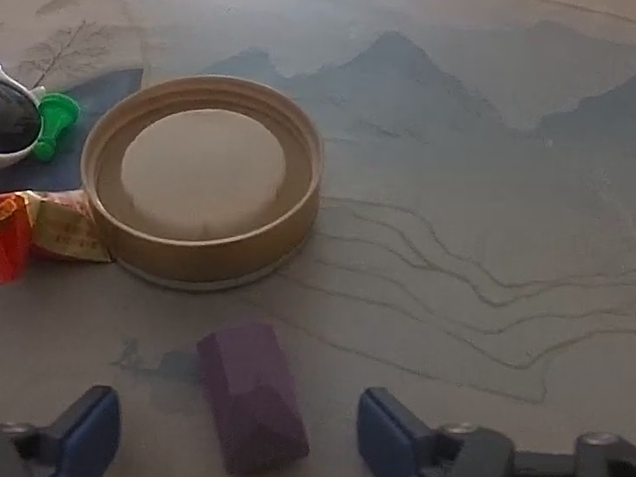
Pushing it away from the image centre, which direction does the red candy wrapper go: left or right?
left
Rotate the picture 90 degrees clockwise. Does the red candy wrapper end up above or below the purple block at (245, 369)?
above
